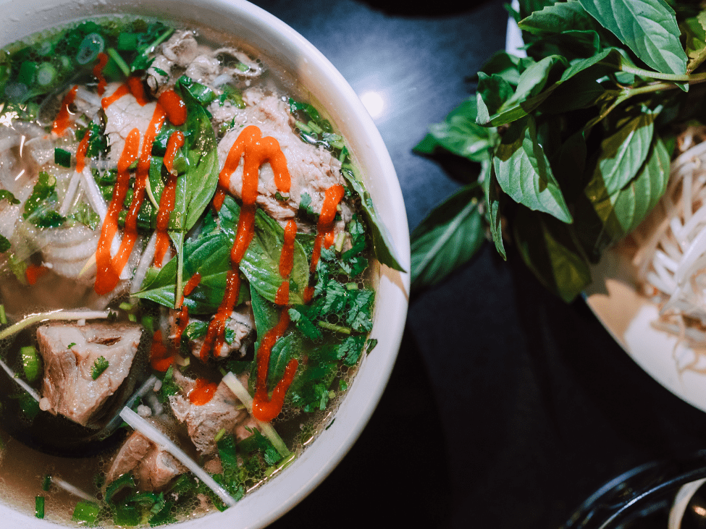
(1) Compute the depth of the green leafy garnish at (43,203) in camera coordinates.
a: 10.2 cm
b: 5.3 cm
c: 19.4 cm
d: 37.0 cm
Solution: c
